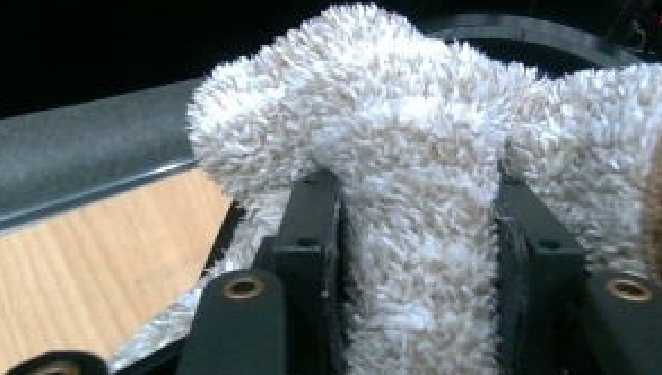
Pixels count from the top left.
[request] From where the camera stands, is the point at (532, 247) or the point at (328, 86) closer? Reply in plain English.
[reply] It looks like the point at (532, 247) is nearer.
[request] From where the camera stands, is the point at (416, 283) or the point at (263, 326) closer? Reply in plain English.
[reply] It looks like the point at (263, 326) is nearer.
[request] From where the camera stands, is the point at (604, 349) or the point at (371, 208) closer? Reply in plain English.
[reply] It looks like the point at (604, 349) is nearer.
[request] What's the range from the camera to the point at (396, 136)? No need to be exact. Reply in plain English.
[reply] I'd say 94 mm.
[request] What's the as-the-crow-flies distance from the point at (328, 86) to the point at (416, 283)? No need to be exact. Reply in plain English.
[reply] The distance is about 45 mm.
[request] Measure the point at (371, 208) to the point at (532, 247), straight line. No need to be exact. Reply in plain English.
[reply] Somewhere around 30 mm.
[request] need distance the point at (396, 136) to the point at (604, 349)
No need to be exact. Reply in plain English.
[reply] Approximately 50 mm.
